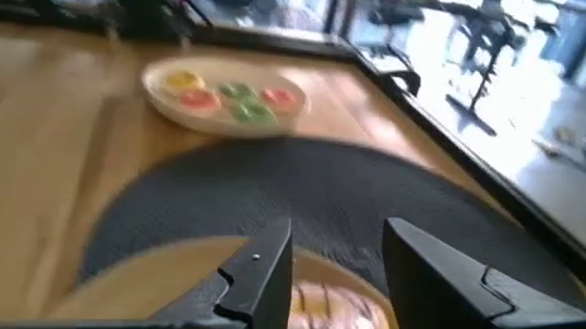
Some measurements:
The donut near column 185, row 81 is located 43.2 cm from the end effector's fingertips.
